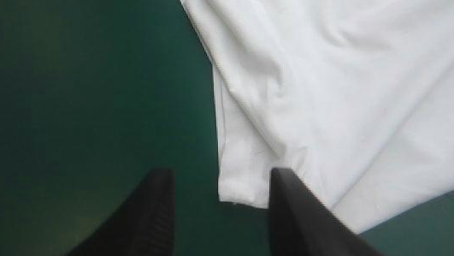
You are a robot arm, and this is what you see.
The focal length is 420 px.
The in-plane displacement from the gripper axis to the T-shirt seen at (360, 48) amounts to 0.114 m to the right and 0.020 m down.
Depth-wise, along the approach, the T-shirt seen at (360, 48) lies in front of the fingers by 0.229 m.
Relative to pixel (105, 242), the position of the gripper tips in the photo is higher.
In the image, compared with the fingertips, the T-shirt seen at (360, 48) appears higher.
